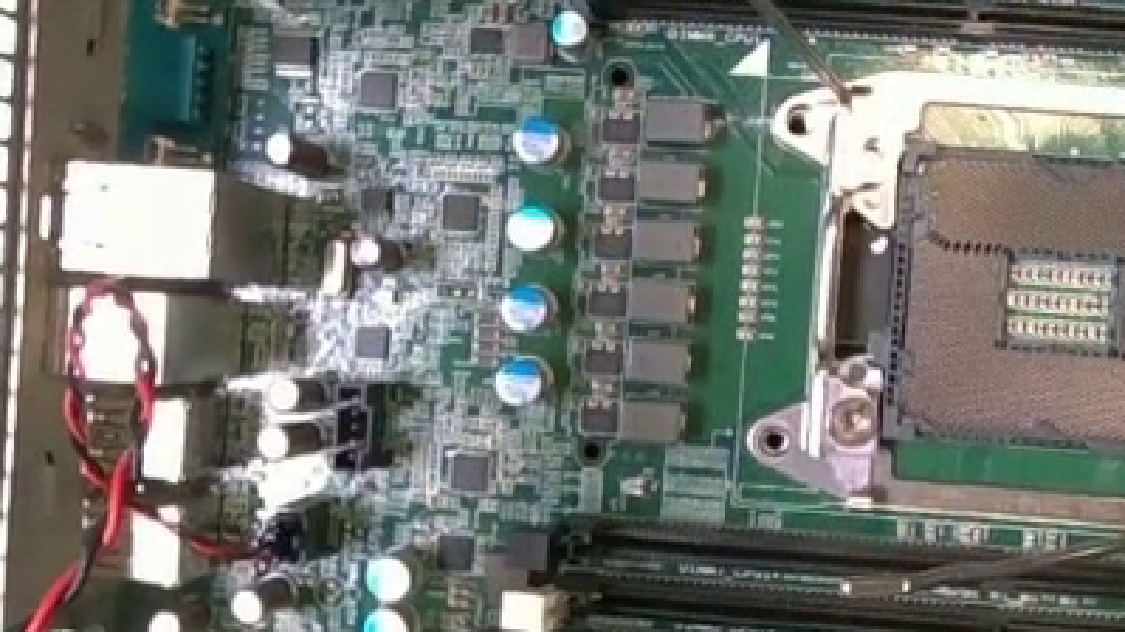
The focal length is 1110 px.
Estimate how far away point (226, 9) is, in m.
0.200
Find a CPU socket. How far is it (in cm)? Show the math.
Position in the image: (1098, 269)
Edges: (1057, 518), (1084, 90)
Size in pixels = √((1084 - 1057)² + (518 - 90)²) = 429 px
Real size ≈ 7.5 cm
Distance = focal length · real size / size in pixels = 1110 · 7.5 / 429 = 19.4 cm
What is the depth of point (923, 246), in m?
0.194
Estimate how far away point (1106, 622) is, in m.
0.193
